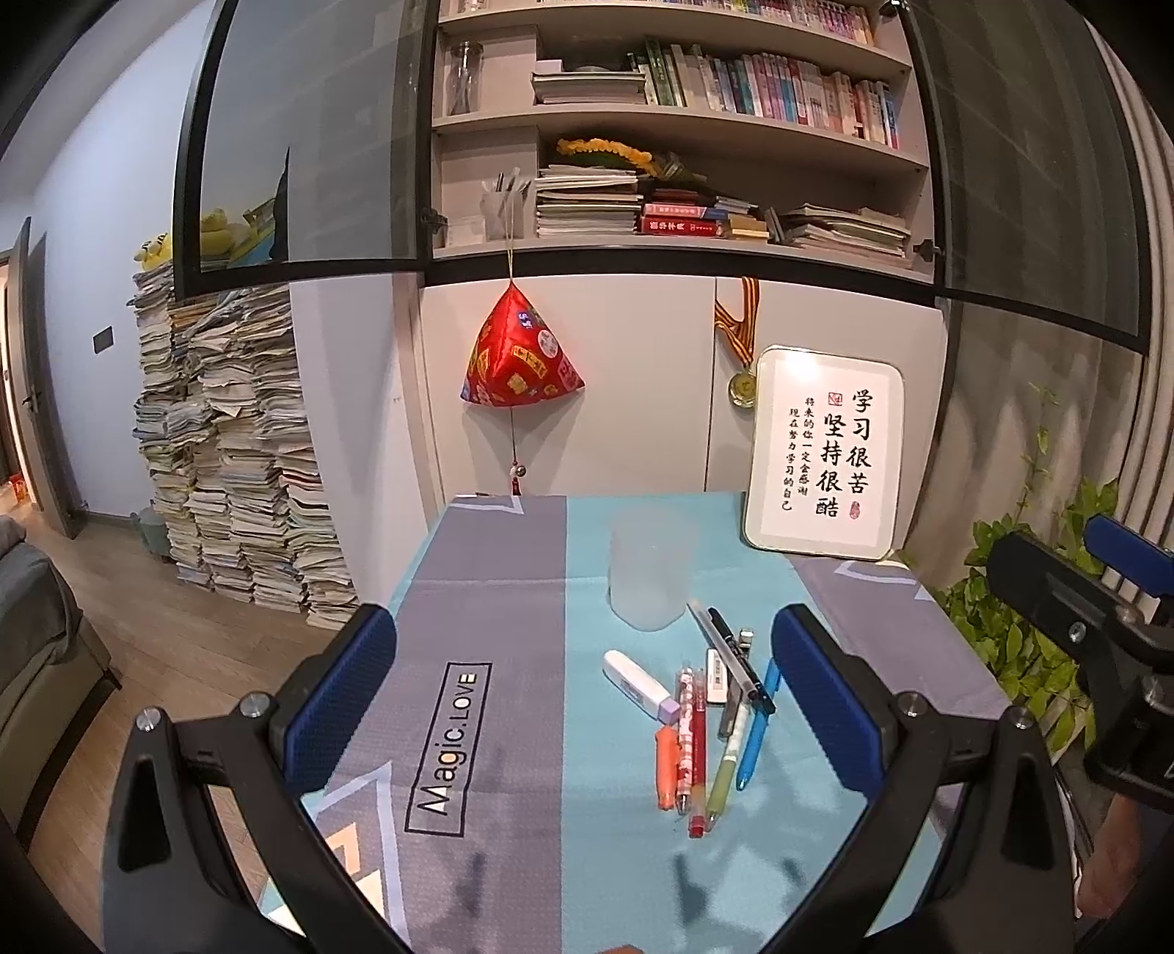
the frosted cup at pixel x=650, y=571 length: 5 inches
